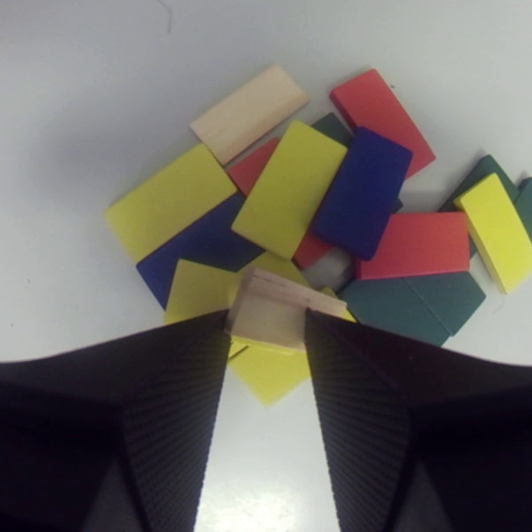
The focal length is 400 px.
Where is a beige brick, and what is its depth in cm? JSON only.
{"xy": [277, 308], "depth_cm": 12.7}
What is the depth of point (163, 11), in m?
0.145
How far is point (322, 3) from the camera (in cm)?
15.1
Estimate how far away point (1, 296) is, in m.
0.124
